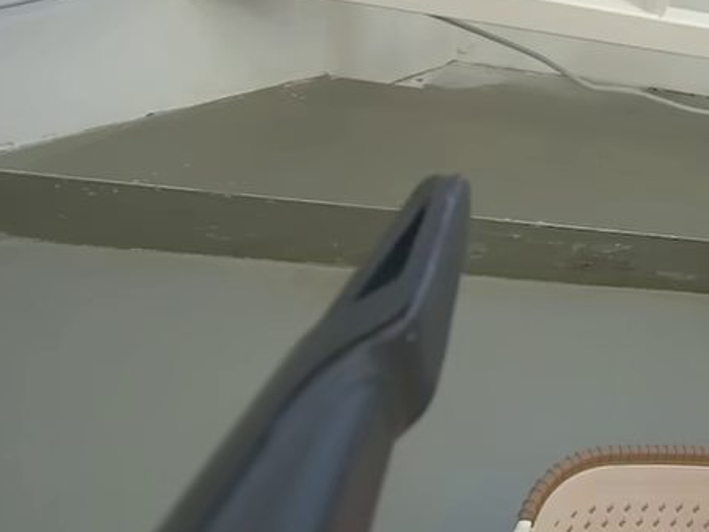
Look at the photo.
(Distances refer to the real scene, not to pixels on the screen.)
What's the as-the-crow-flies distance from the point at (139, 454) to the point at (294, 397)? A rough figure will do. about 587 mm
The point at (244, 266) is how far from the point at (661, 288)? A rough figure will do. about 413 mm
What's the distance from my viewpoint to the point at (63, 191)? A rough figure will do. about 764 mm
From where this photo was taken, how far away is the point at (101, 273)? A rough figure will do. about 775 mm
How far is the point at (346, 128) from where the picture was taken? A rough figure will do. about 844 mm
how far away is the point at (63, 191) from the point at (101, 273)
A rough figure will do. about 78 mm
